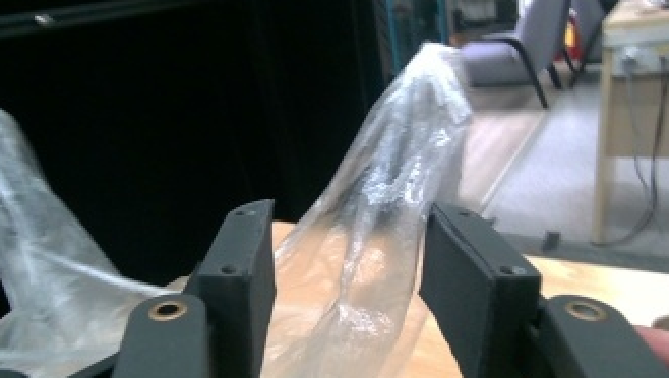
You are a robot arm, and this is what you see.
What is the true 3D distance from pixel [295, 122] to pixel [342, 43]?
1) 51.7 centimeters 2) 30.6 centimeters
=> 2
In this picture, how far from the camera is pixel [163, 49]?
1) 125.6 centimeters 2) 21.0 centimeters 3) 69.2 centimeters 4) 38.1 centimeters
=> 1
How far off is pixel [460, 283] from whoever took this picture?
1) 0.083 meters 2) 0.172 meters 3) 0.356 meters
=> 1
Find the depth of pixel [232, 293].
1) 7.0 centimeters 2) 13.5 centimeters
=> 1
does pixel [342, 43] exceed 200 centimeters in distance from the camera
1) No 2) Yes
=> 1
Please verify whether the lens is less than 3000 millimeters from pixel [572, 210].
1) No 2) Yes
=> 2
